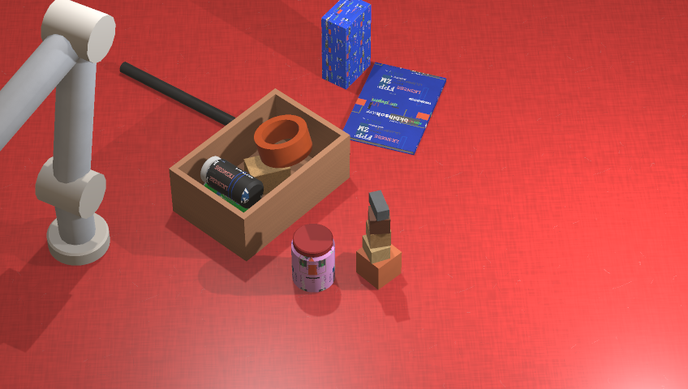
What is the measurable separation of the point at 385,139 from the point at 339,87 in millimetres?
191

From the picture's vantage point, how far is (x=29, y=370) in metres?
3.534

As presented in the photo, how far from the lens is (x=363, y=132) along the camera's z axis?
394.2 cm

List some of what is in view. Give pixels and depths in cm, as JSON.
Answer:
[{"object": "hammer", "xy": [176, 93], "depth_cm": 400.1}, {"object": "jar", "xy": [232, 181], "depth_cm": 369.8}]

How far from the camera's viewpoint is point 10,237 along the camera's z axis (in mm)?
3760

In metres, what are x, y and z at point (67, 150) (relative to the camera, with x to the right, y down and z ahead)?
(-0.507, -0.081, 3.544)

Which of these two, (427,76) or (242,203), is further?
(427,76)

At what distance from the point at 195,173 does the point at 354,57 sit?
458mm

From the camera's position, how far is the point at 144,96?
4.031 metres

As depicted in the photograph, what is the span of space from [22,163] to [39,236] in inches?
8.11

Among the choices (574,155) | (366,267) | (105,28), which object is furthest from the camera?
(574,155)

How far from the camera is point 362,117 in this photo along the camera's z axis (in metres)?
3.973

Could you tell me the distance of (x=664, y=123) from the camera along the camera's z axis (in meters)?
3.972

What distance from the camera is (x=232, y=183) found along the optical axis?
3.697 meters

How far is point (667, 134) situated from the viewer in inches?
155.49

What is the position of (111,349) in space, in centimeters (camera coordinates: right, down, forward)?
(-43.0, 28.7, 356.8)

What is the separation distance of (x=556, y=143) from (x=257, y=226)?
26.41 inches

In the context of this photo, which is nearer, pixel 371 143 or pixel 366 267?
pixel 366 267
